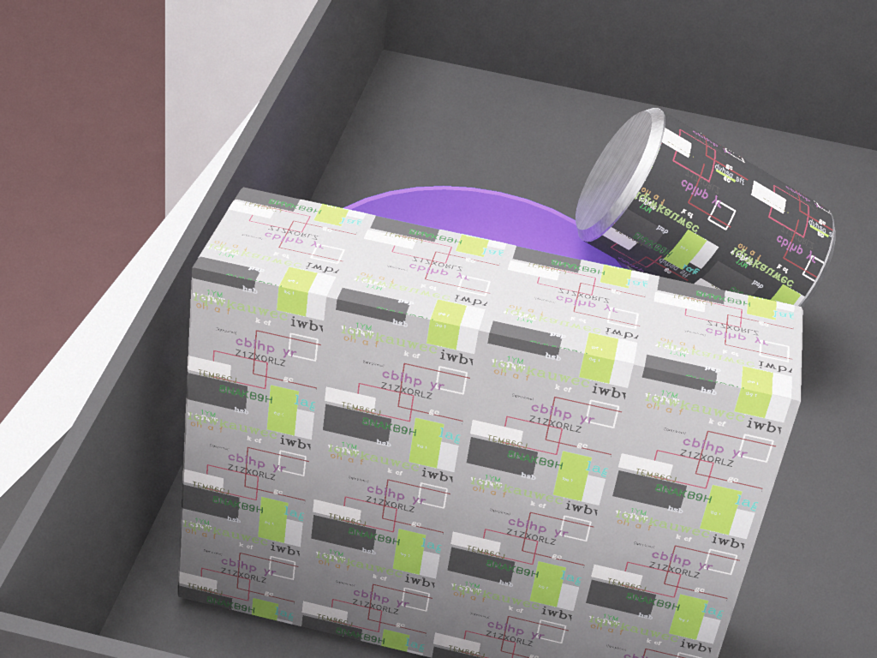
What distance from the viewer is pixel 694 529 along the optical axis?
59.8 centimetres

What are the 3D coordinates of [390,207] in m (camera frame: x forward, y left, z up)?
(0.834, 0.025, 0.063)

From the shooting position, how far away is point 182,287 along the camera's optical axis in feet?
2.196

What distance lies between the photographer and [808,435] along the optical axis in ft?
2.620

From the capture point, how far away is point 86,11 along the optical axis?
2.855 metres

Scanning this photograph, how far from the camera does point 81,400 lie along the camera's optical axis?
768 mm

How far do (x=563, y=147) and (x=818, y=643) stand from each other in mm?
380

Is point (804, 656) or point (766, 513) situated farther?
point (766, 513)

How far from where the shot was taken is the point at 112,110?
2.626 meters

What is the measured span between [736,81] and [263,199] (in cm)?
46.8

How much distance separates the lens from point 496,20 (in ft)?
3.312

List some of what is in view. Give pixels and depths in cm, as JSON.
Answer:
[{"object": "can", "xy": [702, 214], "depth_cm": 76.5}]

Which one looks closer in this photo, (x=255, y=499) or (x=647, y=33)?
(x=255, y=499)

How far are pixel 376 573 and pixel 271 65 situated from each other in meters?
1.361

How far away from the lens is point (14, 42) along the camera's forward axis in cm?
275.1

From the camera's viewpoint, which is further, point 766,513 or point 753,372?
point 766,513

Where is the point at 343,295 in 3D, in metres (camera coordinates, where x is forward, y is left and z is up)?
(0.575, 0.034, 0.012)

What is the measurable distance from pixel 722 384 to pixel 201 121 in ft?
5.363
